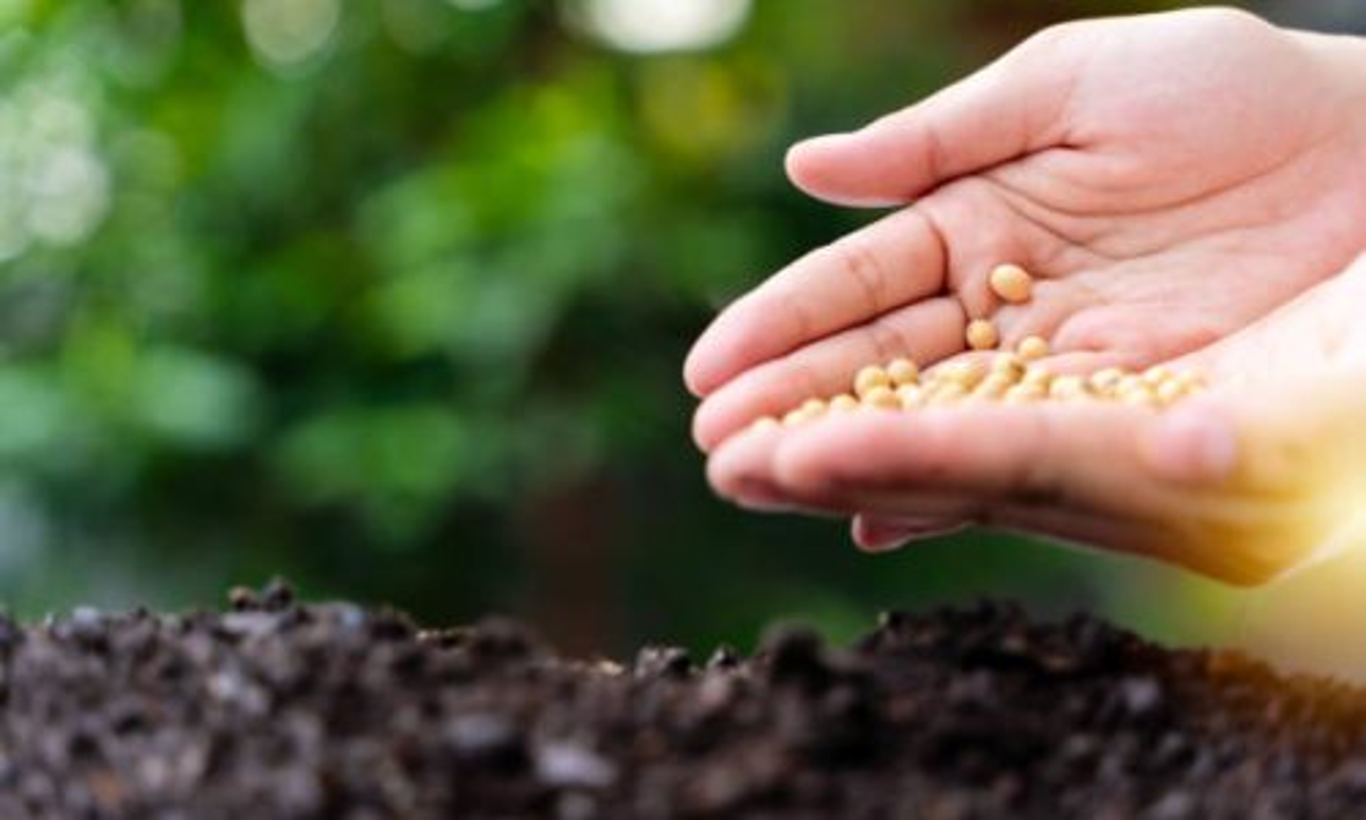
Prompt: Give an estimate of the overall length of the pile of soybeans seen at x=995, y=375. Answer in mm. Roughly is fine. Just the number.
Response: 93

